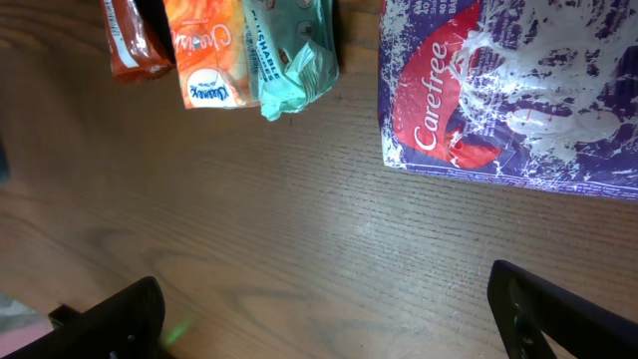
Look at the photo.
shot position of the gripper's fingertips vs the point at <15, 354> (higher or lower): higher
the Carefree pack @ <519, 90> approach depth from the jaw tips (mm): 40
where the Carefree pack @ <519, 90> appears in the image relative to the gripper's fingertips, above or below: above
